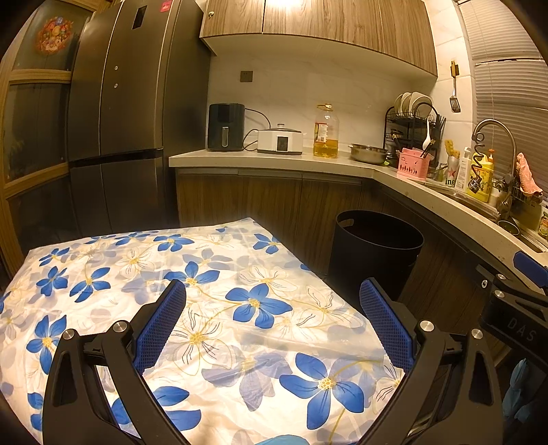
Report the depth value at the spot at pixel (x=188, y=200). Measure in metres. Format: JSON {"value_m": 0.989}
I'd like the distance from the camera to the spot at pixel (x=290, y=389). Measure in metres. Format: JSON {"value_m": 0.185}
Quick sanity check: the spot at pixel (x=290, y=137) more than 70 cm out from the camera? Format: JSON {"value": true}
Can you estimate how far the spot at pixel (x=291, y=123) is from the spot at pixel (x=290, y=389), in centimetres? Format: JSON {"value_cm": 144.5}
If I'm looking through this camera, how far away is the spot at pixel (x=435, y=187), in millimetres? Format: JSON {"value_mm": 773}
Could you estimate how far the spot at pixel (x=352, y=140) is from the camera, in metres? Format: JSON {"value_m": 1.367}
